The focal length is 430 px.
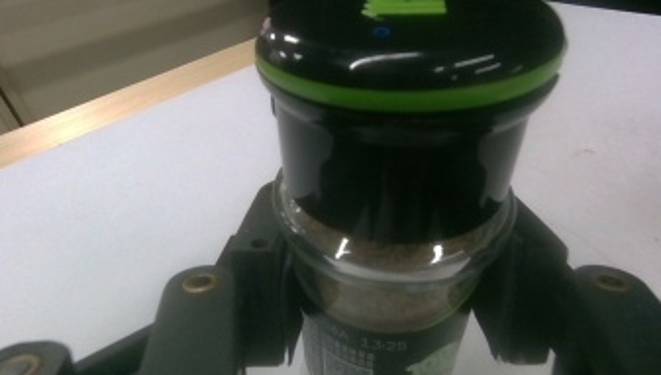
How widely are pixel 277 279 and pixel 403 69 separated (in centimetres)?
4.2

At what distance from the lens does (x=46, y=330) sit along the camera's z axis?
15.5 centimetres

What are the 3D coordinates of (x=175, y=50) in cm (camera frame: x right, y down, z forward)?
(-50.7, -45.1, 140.0)

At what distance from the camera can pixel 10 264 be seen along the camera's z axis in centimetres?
18.4

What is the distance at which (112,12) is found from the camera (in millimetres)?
1244

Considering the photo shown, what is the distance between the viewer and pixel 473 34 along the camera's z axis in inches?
2.03

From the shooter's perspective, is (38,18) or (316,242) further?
(38,18)

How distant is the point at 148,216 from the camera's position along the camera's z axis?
0.656ft

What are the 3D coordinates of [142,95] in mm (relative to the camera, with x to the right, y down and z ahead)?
(-159, -78, 361)

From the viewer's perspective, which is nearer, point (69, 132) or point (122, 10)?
point (69, 132)

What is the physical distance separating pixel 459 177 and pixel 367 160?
0.51 inches

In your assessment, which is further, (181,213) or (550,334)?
(181,213)

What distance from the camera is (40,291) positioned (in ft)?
0.559

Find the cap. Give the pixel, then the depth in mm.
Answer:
(408, 38), 51 mm

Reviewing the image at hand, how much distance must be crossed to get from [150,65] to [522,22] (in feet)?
4.910

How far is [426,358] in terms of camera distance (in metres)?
0.076

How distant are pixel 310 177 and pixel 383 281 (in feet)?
0.062

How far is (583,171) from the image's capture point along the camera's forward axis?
196 millimetres
